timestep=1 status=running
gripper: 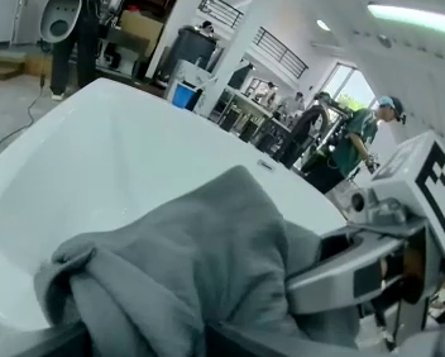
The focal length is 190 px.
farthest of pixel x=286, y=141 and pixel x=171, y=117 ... pixel x=286, y=141
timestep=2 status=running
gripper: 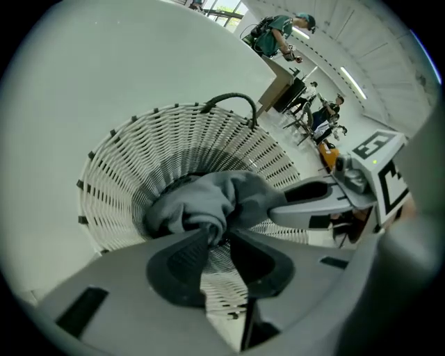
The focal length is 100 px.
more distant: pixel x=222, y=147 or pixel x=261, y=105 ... pixel x=261, y=105
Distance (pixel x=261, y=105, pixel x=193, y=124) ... 1.46 m
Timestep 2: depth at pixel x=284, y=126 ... 1.88 m
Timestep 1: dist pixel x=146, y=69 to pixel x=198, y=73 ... 0.90 m
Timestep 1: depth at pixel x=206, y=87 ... 2.32 m
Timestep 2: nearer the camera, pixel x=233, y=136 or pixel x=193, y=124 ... pixel x=193, y=124
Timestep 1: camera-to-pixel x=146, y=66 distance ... 2.52 m
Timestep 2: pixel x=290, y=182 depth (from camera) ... 0.28 m
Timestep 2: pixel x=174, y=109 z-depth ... 0.16 m
